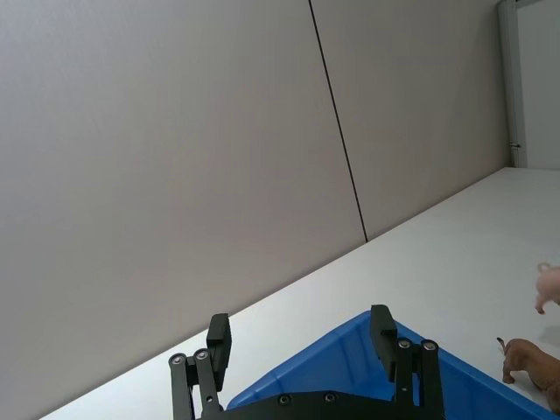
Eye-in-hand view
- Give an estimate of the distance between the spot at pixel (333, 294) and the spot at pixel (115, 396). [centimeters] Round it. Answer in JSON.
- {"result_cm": 32}
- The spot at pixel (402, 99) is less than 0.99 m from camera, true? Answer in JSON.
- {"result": true}
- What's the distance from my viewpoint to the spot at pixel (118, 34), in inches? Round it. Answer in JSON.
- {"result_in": 17}
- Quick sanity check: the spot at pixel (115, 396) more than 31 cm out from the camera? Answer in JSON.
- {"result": true}
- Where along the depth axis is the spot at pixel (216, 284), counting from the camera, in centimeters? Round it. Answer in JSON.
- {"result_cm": 52}
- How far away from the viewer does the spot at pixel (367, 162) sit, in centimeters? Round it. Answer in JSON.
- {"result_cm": 62}
